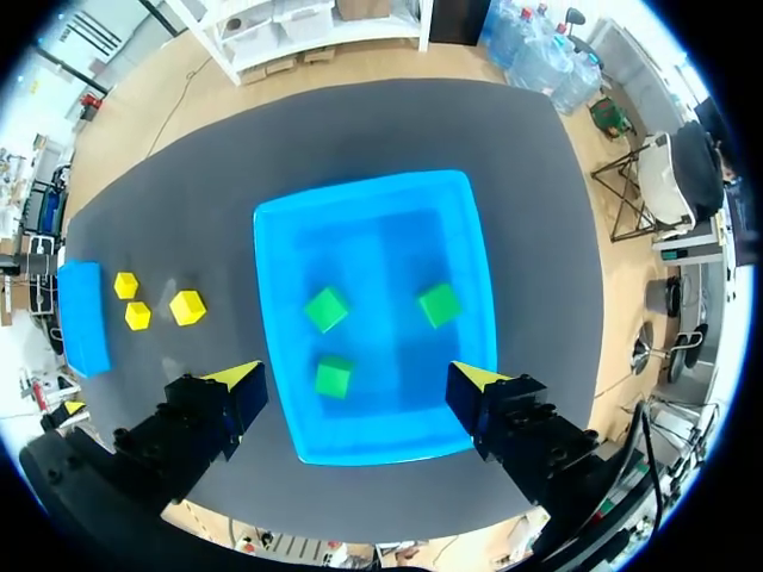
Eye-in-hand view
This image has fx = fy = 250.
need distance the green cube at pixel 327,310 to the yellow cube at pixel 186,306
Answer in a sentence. That's roughly 6.8 inches.
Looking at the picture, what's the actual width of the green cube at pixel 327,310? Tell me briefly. Looks like 1.3 inches.
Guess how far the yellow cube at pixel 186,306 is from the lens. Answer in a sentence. The depth is 9.2 inches.
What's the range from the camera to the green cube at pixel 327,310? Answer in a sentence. The camera is 8.4 inches from the green cube at pixel 327,310.
